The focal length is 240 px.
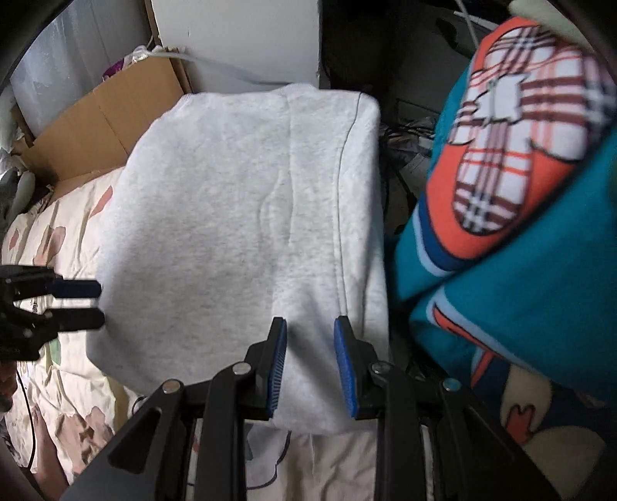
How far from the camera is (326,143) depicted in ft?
0.558

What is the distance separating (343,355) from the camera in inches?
3.45

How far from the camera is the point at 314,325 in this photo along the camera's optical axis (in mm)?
119

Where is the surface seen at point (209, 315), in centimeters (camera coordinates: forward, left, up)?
(13.0, 6.0, -3.2)

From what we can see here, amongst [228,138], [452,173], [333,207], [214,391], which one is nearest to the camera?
[214,391]

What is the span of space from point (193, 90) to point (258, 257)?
35.1 centimetres

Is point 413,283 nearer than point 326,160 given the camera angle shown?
Yes

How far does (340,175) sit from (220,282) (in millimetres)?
103

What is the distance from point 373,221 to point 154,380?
0.574ft

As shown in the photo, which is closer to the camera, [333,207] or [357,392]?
[357,392]

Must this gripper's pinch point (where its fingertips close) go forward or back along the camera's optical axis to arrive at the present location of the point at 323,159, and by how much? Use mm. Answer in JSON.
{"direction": "forward", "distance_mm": 33}

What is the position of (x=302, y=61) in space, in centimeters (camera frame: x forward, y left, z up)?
(25.1, 1.0, 28.9)

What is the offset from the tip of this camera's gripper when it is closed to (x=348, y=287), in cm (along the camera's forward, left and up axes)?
(-0.6, -2.0, 2.3)

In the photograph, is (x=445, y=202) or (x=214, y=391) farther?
(x=445, y=202)

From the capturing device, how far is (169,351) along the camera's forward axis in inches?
4.71

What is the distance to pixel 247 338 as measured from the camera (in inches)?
4.99

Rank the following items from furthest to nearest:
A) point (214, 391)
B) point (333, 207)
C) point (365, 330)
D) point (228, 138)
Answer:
point (228, 138) → point (333, 207) → point (365, 330) → point (214, 391)

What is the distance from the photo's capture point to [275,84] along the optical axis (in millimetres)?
280

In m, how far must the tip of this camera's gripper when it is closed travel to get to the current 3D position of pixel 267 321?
0.025

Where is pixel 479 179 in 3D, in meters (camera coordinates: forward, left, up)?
(0.069, -0.065, 0.031)

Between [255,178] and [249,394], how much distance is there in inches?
5.77

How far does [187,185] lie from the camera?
16.5cm

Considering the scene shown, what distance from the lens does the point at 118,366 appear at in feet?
0.397

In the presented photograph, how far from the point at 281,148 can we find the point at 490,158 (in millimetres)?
159

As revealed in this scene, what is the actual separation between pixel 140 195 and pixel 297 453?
26.4 centimetres

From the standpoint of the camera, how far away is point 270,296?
0.443ft

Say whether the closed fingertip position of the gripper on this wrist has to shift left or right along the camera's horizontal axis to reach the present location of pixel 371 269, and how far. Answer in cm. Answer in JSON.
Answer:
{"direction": "right", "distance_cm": 3.3}
